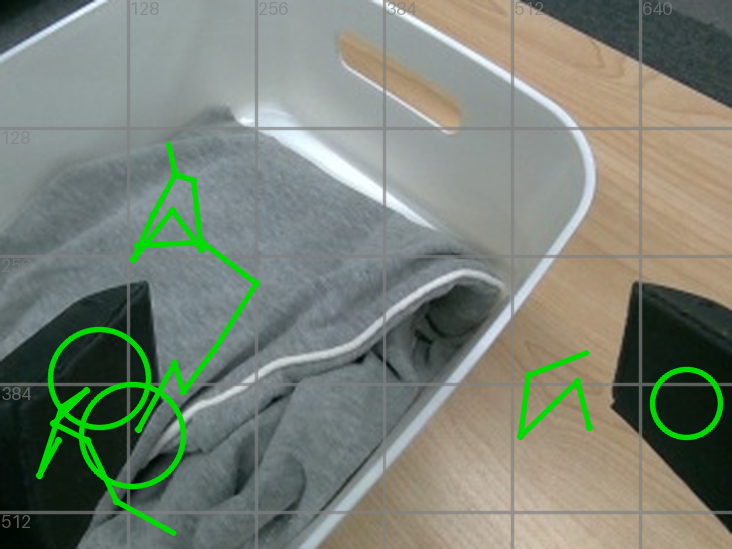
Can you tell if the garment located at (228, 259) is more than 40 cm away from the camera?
no

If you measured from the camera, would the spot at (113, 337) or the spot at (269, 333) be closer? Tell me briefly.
The spot at (113, 337) is the nearer one.

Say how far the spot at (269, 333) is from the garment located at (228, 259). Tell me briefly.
Best guess: 6.8 cm.

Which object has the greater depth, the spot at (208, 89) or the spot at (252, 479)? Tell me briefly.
The spot at (208, 89).

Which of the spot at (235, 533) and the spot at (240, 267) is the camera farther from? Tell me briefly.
Probably the spot at (240, 267).

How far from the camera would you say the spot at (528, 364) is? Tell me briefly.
The depth is 23.7 cm.

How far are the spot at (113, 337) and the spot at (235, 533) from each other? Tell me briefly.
approx 7.9 cm

